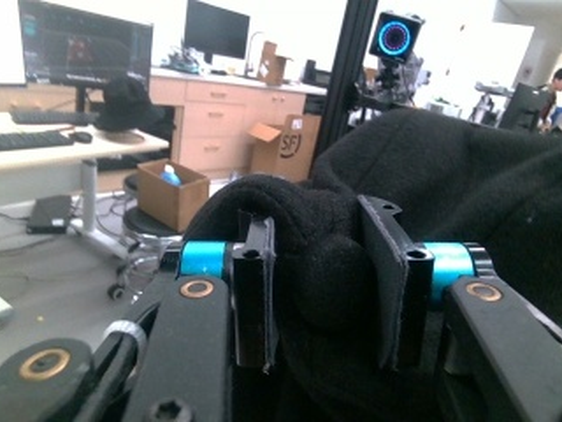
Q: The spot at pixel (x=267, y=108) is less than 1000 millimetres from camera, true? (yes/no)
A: no
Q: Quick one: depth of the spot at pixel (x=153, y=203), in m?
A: around 1.412 metres
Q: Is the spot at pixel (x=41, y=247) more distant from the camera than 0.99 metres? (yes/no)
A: yes
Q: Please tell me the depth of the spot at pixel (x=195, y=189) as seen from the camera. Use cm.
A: around 135.3 centimetres
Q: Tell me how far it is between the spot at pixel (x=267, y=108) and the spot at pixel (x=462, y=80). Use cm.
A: around 368.6 centimetres
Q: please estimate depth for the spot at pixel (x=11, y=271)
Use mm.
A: around 1643 millimetres
